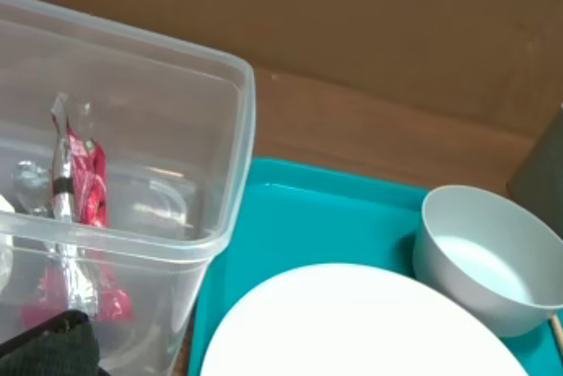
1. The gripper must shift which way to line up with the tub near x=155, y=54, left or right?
left
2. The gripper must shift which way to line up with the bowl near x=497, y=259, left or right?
right
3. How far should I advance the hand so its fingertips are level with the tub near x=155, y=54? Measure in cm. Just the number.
24.3
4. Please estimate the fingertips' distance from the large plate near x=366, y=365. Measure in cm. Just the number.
21.3
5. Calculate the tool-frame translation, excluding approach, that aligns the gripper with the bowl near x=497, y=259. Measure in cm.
11.3 to the right; 18.2 down
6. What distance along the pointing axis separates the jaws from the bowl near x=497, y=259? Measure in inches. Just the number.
10.3
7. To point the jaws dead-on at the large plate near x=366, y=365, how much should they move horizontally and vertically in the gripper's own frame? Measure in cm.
0.9 to the right; 16.0 down
